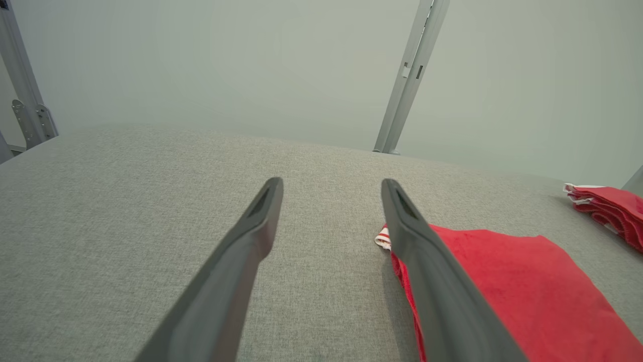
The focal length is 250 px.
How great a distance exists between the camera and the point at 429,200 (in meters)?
0.334

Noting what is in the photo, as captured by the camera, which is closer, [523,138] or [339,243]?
[339,243]

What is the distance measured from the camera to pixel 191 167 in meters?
0.309

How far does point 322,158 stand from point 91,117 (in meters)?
0.749

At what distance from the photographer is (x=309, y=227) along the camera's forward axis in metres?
0.253

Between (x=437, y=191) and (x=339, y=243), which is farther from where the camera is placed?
(x=437, y=191)

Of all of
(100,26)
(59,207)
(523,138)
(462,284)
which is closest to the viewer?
(462,284)

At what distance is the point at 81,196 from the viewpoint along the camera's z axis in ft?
0.780

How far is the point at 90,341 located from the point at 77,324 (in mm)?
17

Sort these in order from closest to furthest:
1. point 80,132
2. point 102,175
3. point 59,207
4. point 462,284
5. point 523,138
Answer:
point 462,284 < point 59,207 < point 102,175 < point 80,132 < point 523,138

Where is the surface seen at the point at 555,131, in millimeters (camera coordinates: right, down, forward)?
(769, -130, 777)

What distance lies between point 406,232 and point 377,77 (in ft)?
2.170

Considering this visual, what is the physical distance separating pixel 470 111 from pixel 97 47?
40.95 inches

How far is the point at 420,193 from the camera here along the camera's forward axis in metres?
0.343

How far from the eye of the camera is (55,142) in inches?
12.79

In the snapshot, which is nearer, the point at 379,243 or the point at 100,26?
the point at 379,243

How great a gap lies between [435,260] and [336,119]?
679 mm

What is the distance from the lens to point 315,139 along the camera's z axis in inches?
29.65

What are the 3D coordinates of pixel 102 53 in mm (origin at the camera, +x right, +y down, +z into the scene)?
(-566, -304, 599)

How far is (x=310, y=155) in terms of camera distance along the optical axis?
39.5cm

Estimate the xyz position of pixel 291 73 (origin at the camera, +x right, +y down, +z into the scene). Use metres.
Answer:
(-0.081, -0.262, 0.651)

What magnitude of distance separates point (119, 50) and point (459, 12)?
863 millimetres

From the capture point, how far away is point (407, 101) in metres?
0.709
